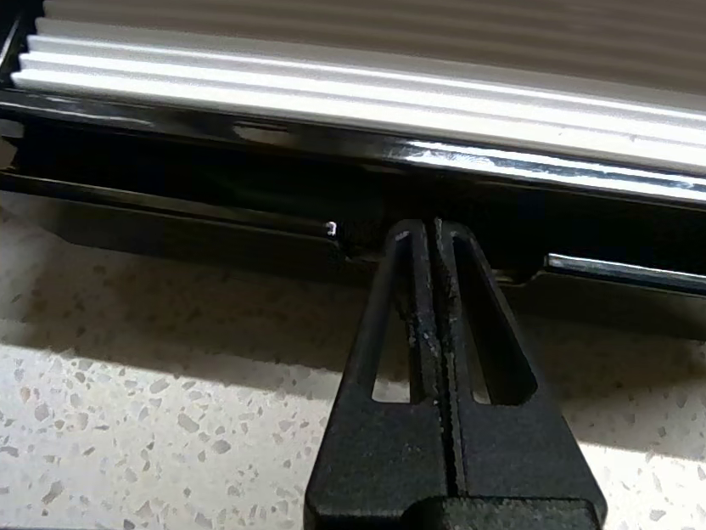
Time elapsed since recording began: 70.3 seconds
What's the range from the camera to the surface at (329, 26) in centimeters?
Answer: 12.0 cm.
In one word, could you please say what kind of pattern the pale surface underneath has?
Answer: Speckled
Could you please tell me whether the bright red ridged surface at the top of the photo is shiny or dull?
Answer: The ridged surface is actually silver-grey rather than bright red, and it looks shiny.
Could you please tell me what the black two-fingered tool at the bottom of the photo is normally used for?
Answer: It is normally used for gripping and holding things.
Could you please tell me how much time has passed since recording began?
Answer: 70.3 seconds
